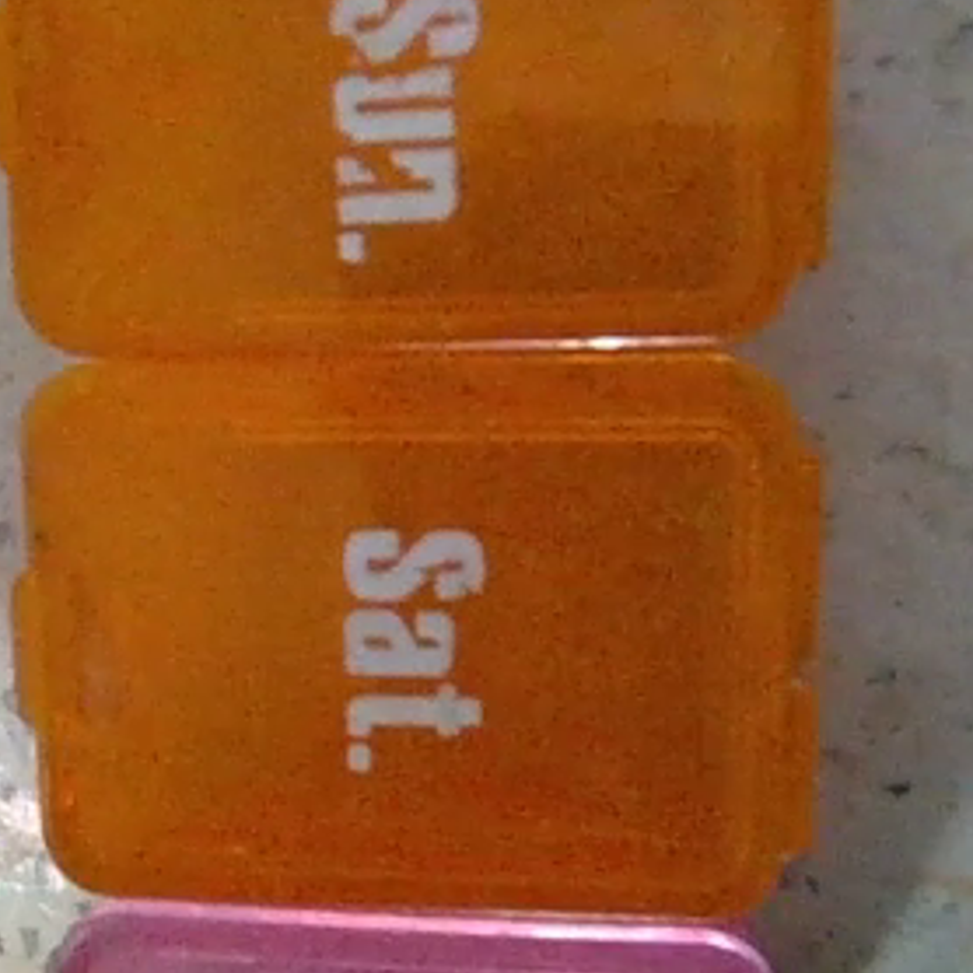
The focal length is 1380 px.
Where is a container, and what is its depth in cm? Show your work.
Location: (407, 579)
Edge pixels: (22, 635), (810, 635)
Span in the image = 810 - 22 = 788 px
Physical span: about 4.0 cm
Depth = focal length * physical span / span in the image = 1380 * 4.0 / 788 = 7.0 cm
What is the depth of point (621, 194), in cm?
6.4
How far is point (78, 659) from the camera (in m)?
0.07
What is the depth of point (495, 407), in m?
0.07
